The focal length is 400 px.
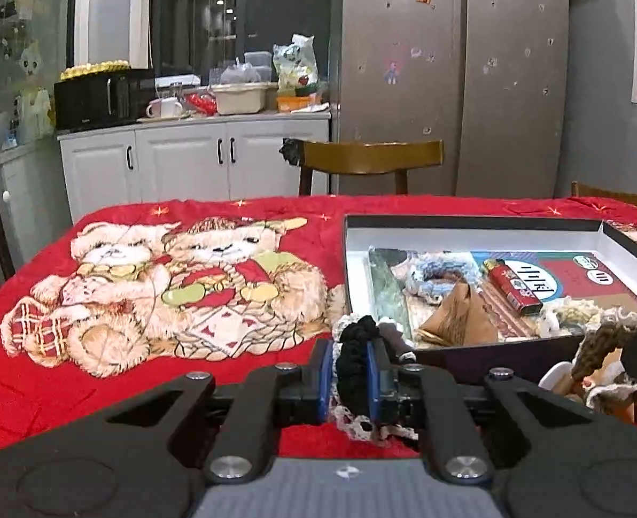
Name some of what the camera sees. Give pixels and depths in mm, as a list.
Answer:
- black scrunchie [353,347]: 142 mm

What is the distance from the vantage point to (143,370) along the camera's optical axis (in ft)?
0.809

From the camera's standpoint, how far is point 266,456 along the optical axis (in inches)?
2.48

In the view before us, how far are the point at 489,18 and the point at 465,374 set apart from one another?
4.758 ft

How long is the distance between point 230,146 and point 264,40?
71.3 cm

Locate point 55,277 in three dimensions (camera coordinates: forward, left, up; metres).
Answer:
(0.350, 0.274, -0.020)

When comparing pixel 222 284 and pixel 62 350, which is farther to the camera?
pixel 222 284

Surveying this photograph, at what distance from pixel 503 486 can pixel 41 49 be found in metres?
2.351

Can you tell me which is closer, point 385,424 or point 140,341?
point 385,424

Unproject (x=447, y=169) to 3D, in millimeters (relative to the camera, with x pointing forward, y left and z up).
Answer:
(1416, -479, 337)

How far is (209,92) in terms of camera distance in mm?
1807

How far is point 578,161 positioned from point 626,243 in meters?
1.276

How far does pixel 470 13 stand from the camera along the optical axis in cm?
116.6

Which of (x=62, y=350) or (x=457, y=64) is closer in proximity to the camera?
(x=62, y=350)

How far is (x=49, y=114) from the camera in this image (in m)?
1.672

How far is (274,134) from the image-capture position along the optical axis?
1.696 meters

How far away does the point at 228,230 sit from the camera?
0.473 meters

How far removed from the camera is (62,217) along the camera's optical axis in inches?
74.87
